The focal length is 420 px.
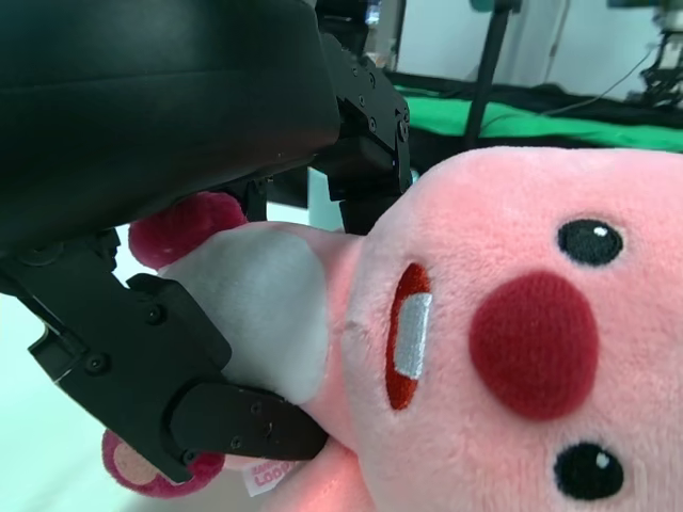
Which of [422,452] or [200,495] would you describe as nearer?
[422,452]

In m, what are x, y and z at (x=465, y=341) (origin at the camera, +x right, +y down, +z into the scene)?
(0.020, 0.014, 0.071)

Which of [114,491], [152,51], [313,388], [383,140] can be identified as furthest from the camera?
[114,491]

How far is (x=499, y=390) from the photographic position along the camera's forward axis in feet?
0.22

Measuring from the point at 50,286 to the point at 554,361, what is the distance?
0.08 m

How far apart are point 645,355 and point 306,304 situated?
0.204 feet

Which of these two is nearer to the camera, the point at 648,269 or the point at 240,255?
the point at 648,269

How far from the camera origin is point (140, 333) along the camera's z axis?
0.264 ft

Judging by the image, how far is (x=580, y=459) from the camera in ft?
0.20

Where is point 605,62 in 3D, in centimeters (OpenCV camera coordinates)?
(99.7, -74.9, 161.7)

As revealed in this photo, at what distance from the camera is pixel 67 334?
7.3cm

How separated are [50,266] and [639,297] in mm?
96

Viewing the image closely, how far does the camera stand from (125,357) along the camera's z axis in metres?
0.08

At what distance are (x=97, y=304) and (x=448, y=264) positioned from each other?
0.209 feet

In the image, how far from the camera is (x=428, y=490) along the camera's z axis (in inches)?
2.75

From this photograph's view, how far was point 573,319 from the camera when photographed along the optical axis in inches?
2.58

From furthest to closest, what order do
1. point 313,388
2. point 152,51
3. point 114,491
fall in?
point 114,491
point 313,388
point 152,51

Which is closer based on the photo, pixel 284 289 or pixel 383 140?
pixel 284 289

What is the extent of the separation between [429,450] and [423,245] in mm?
36

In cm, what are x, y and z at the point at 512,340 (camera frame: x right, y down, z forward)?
(2.6, 1.3, 6.7)

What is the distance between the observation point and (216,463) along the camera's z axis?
0.09 m

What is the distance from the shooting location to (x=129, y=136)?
6.1 centimetres

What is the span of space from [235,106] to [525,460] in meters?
0.07
